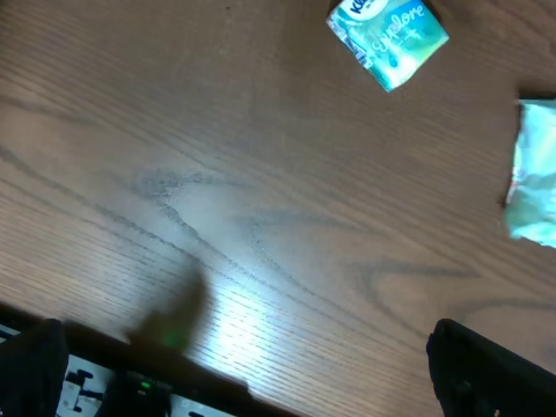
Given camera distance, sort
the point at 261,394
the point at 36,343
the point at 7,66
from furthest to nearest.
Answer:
1. the point at 261,394
2. the point at 7,66
3. the point at 36,343

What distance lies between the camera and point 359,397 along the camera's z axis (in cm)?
37.7

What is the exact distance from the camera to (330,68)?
0.313 metres

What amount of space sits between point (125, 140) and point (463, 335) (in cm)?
29.7

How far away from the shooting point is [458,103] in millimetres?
325

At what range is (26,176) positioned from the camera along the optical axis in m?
0.313

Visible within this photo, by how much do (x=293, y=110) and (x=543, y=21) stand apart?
208 millimetres

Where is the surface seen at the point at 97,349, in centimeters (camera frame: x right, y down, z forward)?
(-17.5, 13.7, 34.8)

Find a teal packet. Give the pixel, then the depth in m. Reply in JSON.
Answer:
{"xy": [388, 37], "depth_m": 0.279}

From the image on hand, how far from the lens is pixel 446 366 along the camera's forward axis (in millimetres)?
87

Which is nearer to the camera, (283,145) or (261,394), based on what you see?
(283,145)

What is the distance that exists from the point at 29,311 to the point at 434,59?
1.400 ft

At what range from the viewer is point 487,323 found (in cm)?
36.7

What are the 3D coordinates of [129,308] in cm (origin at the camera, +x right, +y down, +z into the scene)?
(-14.1, 9.5, 34.3)

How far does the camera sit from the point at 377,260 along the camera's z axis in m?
0.349

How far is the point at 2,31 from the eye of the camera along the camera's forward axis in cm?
28.9

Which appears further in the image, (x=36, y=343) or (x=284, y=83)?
(x=284, y=83)

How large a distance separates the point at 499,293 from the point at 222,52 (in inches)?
12.86
